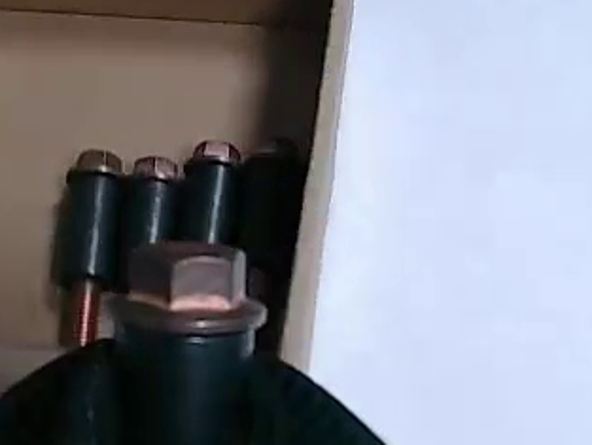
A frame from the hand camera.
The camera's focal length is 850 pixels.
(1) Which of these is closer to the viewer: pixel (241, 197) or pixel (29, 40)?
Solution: Pixel (241, 197).
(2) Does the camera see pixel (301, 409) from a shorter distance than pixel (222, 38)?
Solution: Yes.
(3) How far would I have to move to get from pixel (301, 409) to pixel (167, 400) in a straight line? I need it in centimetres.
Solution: 2.0 cm.
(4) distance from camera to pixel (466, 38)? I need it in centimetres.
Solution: 32.4 cm.
